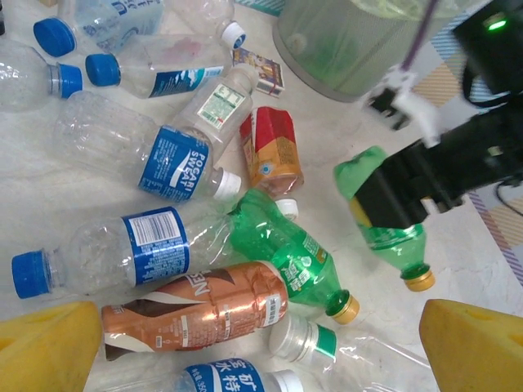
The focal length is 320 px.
**Question:** If this photo were flipped left to right, which half would the held green bottle near x=400, y=247 appear in, right or left?
**Answer:** left

**Question:** Suppose a pointer is wrongly resting on the brown bottle near x=196, y=310 instead of the held green bottle near x=400, y=247. To fix it, should it slide left or right in the picture?
**Answer:** right

**Question:** Taking image rows numbered from the bottom, is the row of the held green bottle near x=400, y=247 minus the row of the brown bottle near x=196, y=310 negative or positive?
**Answer:** positive

